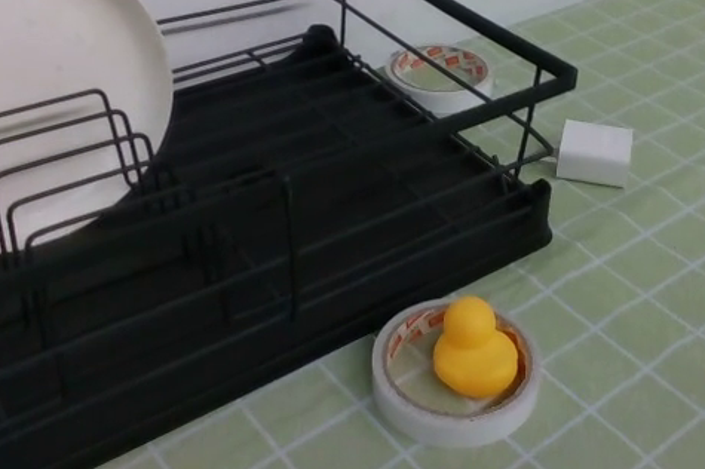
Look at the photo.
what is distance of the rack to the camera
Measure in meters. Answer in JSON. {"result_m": 0.609}
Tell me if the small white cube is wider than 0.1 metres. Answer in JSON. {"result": false}
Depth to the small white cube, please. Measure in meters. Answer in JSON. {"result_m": 0.658}
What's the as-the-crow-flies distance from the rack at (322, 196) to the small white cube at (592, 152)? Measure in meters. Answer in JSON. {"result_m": 0.200}
